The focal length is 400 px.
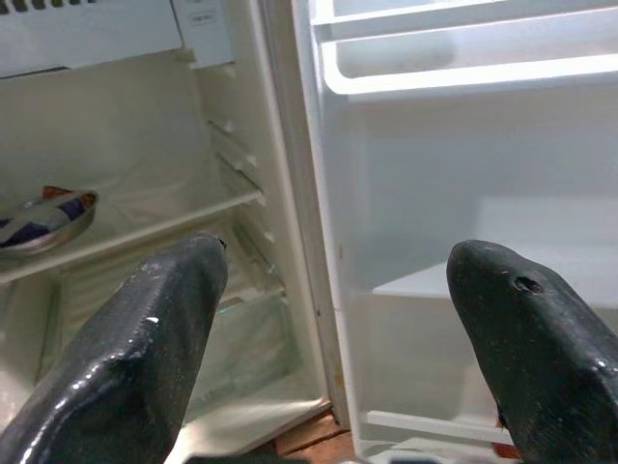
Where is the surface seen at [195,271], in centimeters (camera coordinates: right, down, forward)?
(-2.4, 0.8, 8.0)

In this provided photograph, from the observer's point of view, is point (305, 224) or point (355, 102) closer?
point (355, 102)

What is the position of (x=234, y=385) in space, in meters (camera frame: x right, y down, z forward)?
(-0.138, 0.278, 0.710)

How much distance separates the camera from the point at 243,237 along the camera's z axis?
28.93 inches

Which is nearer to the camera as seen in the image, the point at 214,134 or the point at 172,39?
the point at 172,39

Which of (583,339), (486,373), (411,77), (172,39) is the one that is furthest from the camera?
(172,39)

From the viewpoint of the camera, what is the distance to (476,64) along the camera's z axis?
0.283 metres

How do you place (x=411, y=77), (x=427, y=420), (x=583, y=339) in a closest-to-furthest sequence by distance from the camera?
(x=583, y=339) → (x=411, y=77) → (x=427, y=420)

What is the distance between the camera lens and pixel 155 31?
0.422 m

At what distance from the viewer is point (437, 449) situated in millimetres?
558

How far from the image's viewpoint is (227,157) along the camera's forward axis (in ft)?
2.193

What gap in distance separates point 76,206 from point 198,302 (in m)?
0.558

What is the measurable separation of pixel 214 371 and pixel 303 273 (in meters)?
0.271

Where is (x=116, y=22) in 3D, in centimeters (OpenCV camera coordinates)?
(-20.3, -22.2, 40.5)

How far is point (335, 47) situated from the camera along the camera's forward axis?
294mm

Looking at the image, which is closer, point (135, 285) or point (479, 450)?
point (135, 285)

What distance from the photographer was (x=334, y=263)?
1.266ft

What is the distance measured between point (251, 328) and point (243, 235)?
178mm

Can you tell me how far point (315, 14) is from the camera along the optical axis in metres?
0.282

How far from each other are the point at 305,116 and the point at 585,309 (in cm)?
28.3

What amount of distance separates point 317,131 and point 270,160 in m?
0.174

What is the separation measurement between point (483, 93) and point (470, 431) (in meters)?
0.451

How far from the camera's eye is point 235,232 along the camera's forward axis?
2.460 feet
